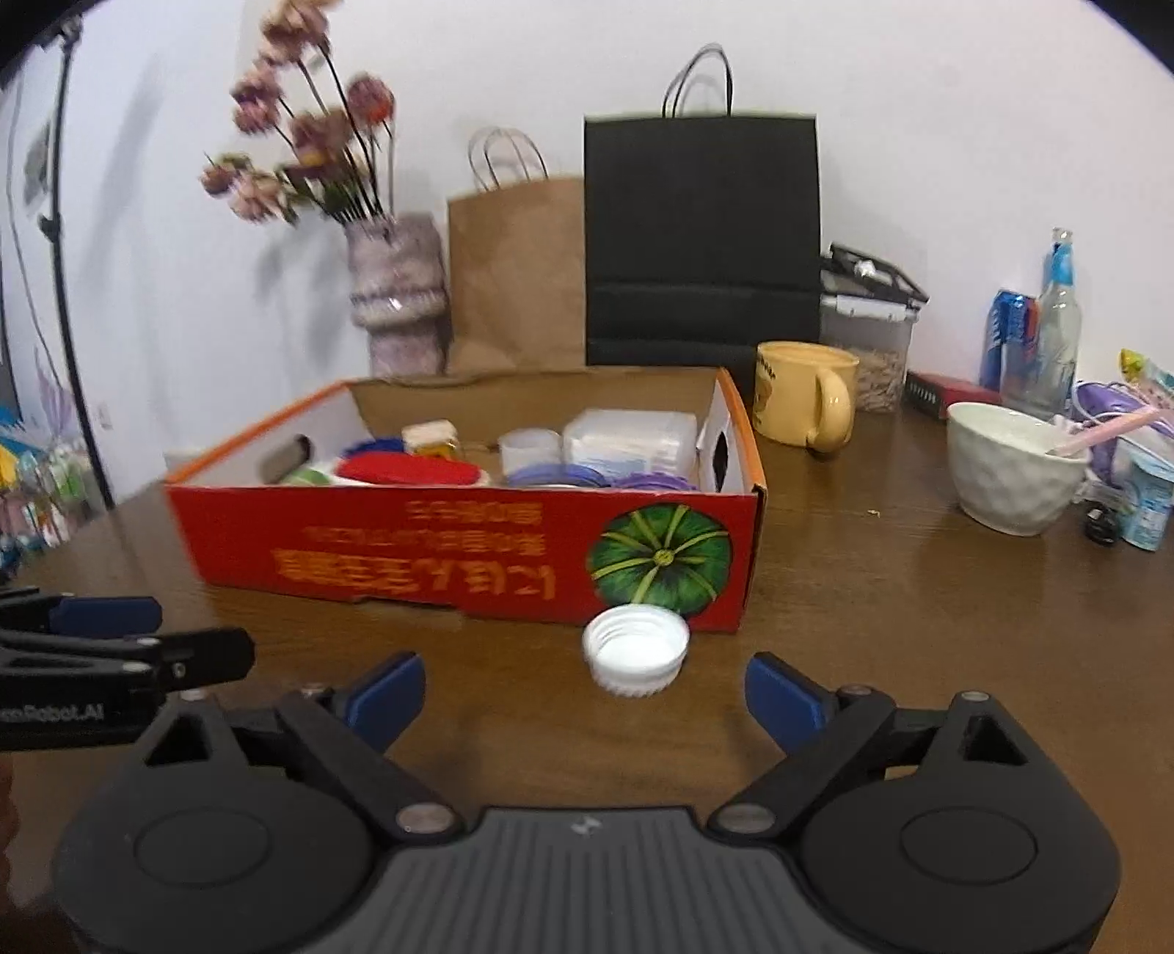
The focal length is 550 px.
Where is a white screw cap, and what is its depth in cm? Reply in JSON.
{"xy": [635, 650], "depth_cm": 20.7}
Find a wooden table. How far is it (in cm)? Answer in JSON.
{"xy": [881, 624], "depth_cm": 23.4}
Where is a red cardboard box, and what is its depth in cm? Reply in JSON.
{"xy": [470, 547], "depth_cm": 23.0}
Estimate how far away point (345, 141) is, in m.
0.47
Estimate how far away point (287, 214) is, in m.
0.54
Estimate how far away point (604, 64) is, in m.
0.50
